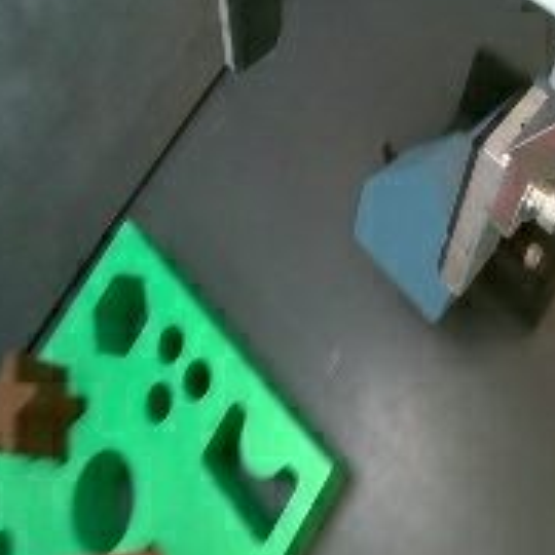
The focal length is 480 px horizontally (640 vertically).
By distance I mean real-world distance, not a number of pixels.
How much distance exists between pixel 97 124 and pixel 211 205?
0.393 ft

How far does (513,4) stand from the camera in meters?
0.380

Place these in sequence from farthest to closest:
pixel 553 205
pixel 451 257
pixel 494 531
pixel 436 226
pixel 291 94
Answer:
pixel 291 94
pixel 494 531
pixel 436 226
pixel 451 257
pixel 553 205

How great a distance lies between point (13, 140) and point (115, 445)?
22.8cm

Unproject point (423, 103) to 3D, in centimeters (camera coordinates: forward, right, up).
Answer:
(39.0, 12.2, 10.9)

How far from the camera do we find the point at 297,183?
416mm

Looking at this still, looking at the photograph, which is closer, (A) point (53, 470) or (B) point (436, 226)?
(B) point (436, 226)

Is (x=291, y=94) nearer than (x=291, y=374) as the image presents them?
No

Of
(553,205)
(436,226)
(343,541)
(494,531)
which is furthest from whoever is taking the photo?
(343,541)

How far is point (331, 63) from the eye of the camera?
0.433m

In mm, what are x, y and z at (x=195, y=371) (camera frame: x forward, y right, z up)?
(364, -59, -51)

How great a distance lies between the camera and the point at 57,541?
0.361 m

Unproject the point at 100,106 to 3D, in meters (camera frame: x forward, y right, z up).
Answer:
(0.448, -0.162, 0.118)

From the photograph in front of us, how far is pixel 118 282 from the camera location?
1.331 feet

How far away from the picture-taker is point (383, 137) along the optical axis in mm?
396

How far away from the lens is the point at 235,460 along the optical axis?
370 millimetres

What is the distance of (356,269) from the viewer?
1.241 ft

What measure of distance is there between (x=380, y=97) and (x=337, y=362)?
17.5cm

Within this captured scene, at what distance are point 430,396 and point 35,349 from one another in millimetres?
365

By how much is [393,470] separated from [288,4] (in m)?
0.338

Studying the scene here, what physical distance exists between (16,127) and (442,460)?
1.334 ft

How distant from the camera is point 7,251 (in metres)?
0.454

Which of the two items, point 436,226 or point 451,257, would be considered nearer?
point 451,257
